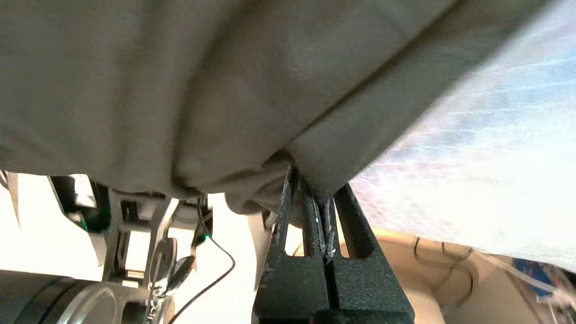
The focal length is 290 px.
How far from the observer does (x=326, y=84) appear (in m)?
0.10
